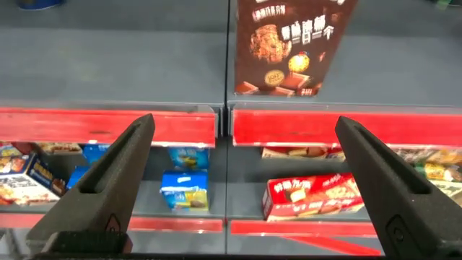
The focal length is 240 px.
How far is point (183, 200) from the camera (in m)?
0.521
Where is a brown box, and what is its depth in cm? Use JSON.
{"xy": [292, 47], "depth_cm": 20.9}
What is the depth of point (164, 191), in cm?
48.5
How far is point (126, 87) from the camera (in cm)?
26.8
